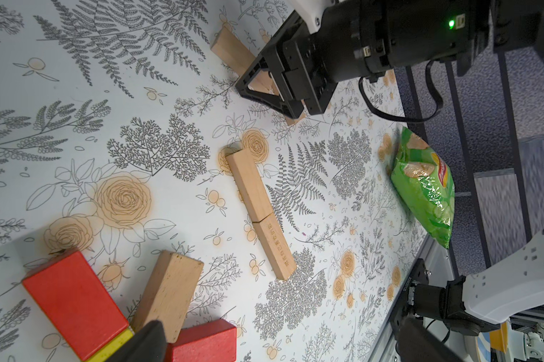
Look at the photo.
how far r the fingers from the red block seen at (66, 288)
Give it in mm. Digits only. 140
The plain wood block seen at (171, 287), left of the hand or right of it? left
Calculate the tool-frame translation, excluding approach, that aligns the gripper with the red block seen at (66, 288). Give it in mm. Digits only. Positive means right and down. (-130, 27)
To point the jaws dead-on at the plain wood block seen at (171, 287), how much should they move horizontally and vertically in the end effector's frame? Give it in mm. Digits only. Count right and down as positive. (-83, 57)
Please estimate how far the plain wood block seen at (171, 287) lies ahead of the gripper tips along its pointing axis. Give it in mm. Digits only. 74
